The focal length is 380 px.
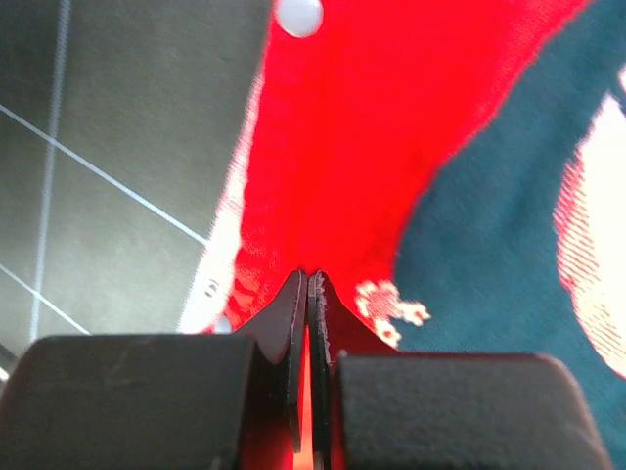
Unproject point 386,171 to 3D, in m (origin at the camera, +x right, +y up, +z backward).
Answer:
(0.024, 0.021, -0.129)

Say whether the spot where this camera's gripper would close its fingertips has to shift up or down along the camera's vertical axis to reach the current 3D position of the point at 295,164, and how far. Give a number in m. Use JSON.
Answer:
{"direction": "up", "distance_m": 0.043}

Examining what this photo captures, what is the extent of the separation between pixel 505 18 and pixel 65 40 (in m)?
0.182

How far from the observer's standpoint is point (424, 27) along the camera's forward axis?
0.363 ft

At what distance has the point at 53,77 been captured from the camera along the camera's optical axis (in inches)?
7.16

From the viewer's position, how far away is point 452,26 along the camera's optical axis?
0.108 m

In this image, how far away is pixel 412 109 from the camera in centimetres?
12.0

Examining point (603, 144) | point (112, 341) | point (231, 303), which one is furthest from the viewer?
point (231, 303)

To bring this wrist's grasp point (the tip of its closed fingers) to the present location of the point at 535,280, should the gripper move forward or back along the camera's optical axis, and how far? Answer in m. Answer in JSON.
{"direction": "back", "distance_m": 0.026}

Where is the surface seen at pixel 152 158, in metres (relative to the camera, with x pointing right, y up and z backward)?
(-0.074, 0.035, -0.174)

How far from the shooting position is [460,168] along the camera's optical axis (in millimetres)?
121

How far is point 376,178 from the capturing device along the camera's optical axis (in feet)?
0.429

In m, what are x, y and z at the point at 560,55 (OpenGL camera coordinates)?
(0.067, 0.048, -0.103)

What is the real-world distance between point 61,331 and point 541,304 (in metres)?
0.270

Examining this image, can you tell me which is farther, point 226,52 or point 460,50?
point 226,52

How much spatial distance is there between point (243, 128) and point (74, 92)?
0.093 m

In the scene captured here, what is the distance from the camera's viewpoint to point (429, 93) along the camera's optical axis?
4.58 inches

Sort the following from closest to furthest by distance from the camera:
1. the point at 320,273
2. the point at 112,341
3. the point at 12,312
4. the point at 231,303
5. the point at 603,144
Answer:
the point at 112,341
the point at 603,144
the point at 320,273
the point at 231,303
the point at 12,312

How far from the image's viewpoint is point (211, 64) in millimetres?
149

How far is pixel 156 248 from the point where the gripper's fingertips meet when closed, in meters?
0.087

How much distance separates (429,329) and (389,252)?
1.30 inches

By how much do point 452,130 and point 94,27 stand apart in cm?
15.6

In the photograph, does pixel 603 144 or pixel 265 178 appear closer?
pixel 603 144

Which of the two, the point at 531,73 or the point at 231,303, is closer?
the point at 531,73

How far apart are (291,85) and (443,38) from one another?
0.050 meters

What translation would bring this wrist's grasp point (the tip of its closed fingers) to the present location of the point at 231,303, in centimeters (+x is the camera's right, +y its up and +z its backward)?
(-3.6, -1.4, -3.0)

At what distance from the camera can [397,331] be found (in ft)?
0.485
